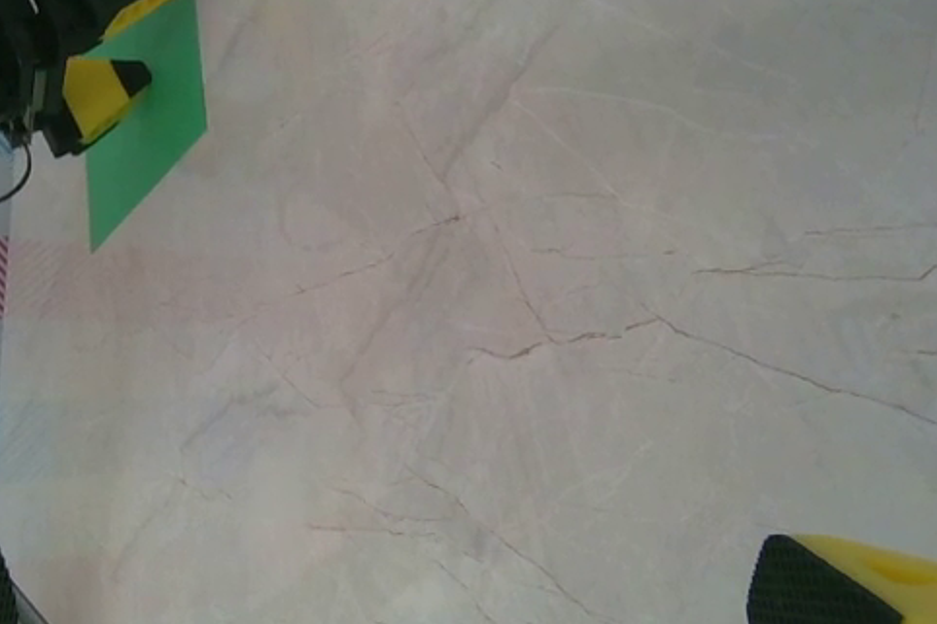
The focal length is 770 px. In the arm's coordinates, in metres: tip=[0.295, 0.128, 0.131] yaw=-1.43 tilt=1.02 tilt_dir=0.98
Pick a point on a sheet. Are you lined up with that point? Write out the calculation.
Sheet: pixel (150, 111)
Spot straight below the gripper: (806, 494)
Gap right in the picture ≈ -0.373 m
Gap up in the picture ≈ 0.207 m
Picture right, in the arm's axes = (cos(yaw), sin(yaw)) = (cos(-1.43), sin(-1.43)) = (0.140, -0.990)
Picture up, in the arm's axes = (-sin(yaw), cos(yaw)) = (0.990, 0.140)
Move = gap right * picture right + gap up * picture up = -0.373 * (0.140, -0.990) + 0.207 * (0.990, 0.140) = (0.153, 0.398) m
Target = tip + move = (0.295, 0.128) + (0.153, 0.398) = (0.448, 0.526) m
Length of the move = sqrt(0.153^2 + 0.398^2) = 0.426 m
Lined up (within 0.02 m)? 0.426 >= 0.02, so no
